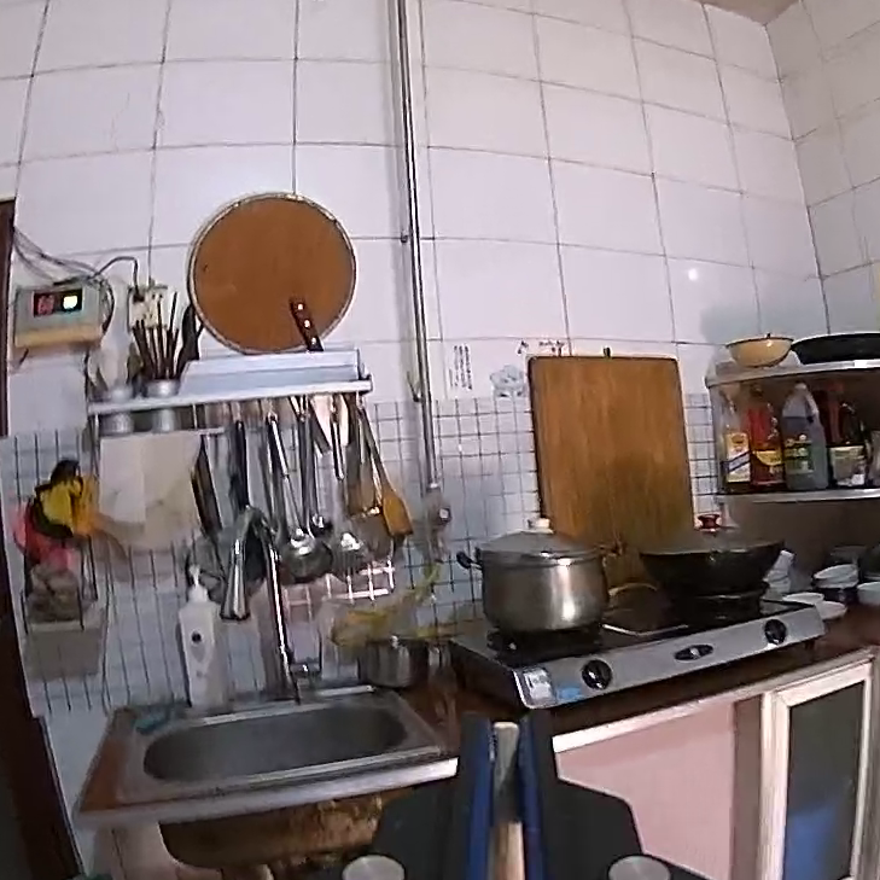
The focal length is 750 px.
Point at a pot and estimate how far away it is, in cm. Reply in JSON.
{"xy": [541, 580], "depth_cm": 134.0}
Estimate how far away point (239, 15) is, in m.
1.426
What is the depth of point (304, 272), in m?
1.518
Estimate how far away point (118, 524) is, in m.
1.262
